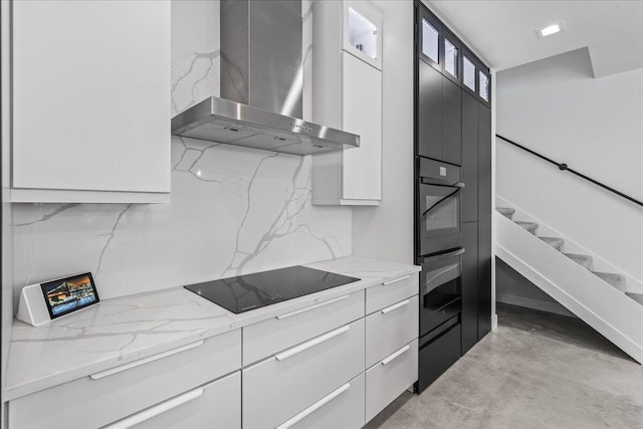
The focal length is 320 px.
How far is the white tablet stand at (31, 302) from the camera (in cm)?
108.8
